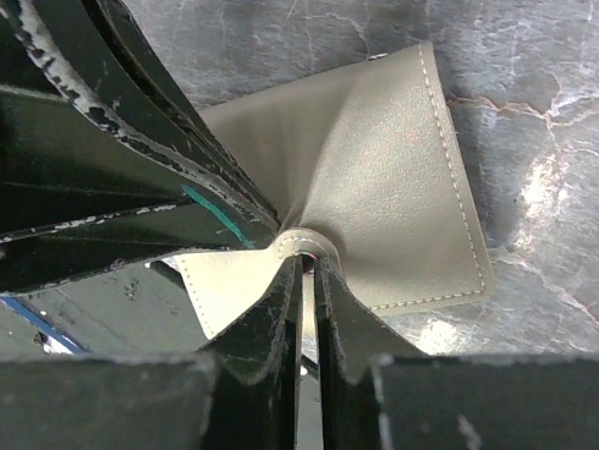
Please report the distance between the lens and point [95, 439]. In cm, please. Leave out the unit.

3.1

